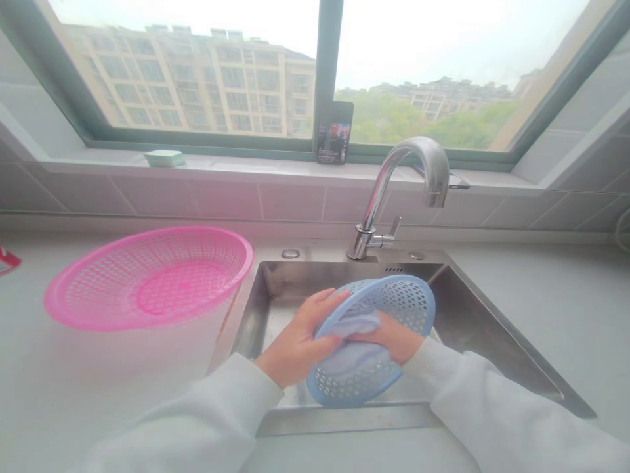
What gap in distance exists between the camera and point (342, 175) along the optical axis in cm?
48.2

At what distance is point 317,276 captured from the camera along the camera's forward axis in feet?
2.653

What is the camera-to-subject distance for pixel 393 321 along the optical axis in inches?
11.16

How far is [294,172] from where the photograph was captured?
0.470m

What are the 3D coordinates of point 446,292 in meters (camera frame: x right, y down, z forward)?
(0.322, 0.182, 0.496)

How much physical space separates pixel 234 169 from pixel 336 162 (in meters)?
0.243

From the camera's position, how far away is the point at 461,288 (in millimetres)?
449

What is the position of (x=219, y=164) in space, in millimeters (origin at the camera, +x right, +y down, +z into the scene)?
(-220, -222, 491)

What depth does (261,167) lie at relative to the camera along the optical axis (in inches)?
18.90

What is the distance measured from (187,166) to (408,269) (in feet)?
3.093

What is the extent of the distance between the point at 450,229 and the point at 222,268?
0.612 metres

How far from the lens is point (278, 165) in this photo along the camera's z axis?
50.0cm

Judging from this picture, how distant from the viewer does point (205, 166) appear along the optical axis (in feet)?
1.534

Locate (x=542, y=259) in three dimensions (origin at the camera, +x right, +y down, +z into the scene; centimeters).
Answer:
(63.4, 8.5, 55.5)

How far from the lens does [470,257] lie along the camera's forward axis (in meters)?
0.591

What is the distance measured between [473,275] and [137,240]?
0.826 meters
